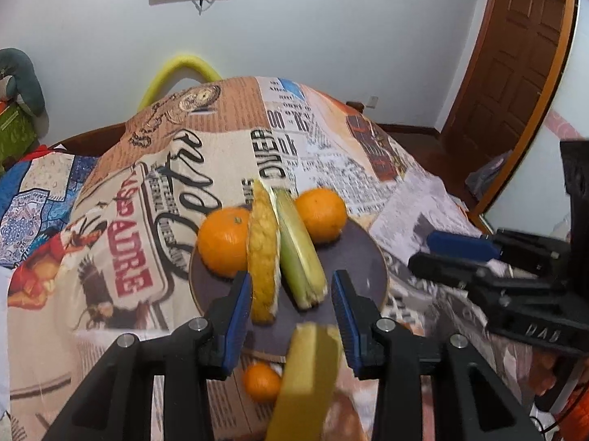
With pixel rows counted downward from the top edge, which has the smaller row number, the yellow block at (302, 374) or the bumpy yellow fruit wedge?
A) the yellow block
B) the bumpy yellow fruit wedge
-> B) the bumpy yellow fruit wedge
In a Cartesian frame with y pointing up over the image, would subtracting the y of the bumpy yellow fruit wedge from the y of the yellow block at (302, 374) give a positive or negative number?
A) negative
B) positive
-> A) negative
